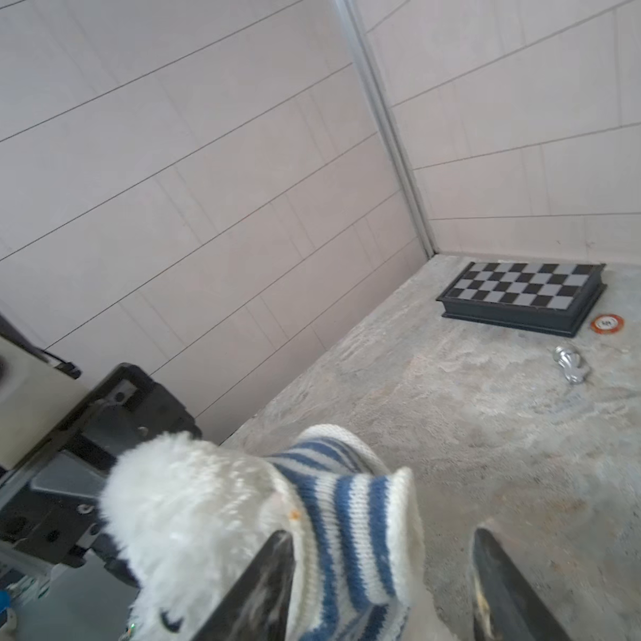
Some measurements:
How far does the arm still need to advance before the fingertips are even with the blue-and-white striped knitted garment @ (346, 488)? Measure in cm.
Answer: About 5.1 cm
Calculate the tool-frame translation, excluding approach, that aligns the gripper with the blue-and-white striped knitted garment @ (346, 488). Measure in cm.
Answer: 0.9 cm to the left, 3.3 cm down
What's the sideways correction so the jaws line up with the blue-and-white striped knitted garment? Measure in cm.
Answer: 0.9 cm to the left
